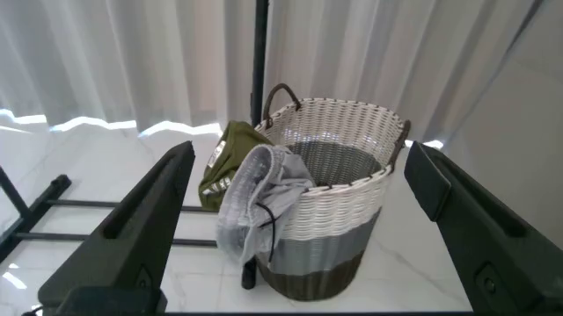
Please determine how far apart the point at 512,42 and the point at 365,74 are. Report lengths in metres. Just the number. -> 0.59
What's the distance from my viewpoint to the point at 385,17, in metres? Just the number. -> 1.13
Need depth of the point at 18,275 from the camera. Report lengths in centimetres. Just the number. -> 77
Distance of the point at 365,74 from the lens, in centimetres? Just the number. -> 126
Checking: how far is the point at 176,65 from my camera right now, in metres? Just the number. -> 1.25
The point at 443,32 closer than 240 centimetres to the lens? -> Yes.
